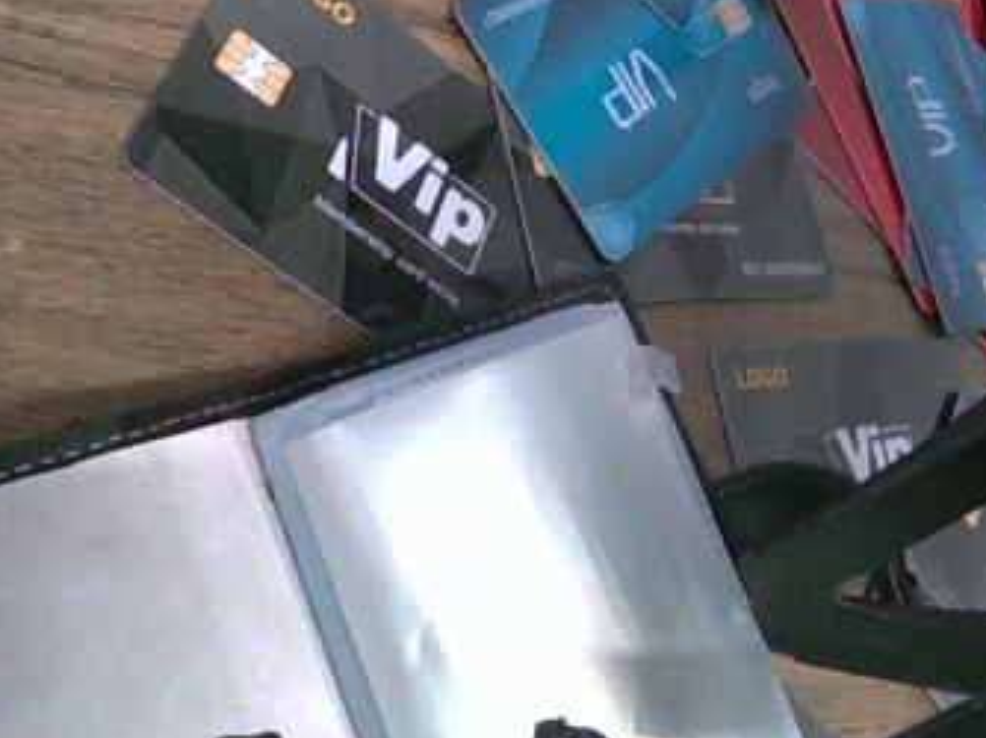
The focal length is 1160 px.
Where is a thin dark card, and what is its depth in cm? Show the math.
Location: (305, 125)
Endpoints: (190, 37), (528, 270)
Apparent size = √((528 − 190)² + (270 − 37)²) = 411 px
Physical size ≈ 6.7 cm
Depth = focal length × physical size / apparent size = 1160 × 6.7 / 411 = 18.9 cm
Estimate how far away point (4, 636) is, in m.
0.13
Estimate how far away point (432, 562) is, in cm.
15.4
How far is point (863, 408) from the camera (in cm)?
24.2
